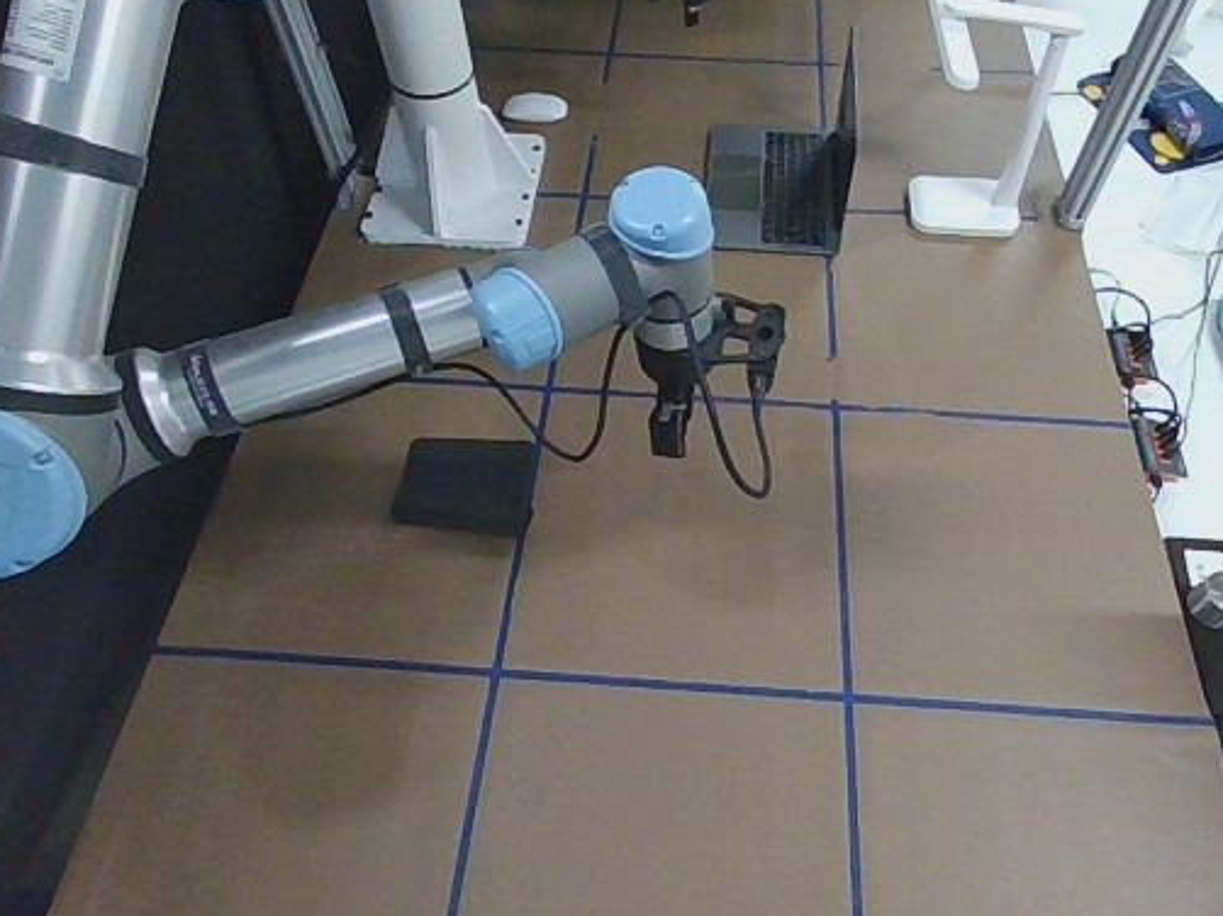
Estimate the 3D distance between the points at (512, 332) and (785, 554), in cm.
56.9
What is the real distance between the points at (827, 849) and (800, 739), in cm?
11.1
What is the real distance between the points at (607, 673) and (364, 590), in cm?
31.4
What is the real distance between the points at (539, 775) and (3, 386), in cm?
63.7
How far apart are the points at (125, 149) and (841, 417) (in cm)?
89.7
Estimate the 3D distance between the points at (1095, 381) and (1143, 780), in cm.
54.4
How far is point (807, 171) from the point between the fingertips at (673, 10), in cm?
33.6
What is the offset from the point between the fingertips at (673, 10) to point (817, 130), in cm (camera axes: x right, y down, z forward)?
25.3, 11.4, 20.7
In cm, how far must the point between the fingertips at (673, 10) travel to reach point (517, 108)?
36.2
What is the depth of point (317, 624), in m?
1.06
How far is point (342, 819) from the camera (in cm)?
93.3
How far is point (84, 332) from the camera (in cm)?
57.7
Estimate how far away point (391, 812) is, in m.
0.94
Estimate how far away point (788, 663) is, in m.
1.03
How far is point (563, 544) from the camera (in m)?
1.12
